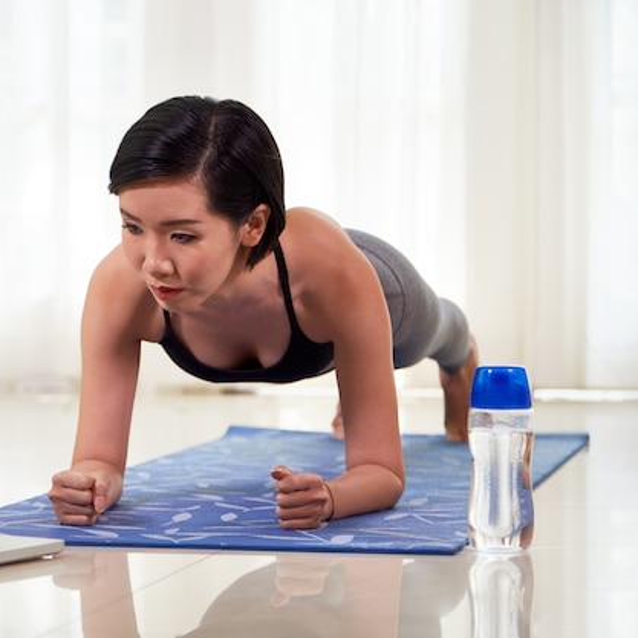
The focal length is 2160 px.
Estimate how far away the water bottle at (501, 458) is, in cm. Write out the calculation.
Endpoints: (501, 365), (501, 550)
True span ≈ 22.0 cm
Apparent span = 550 − 365 = 185 px
Distance = focal length × true span ÷ apparent span = 2160 × 22.0 ÷ 185 = 256.9 cm
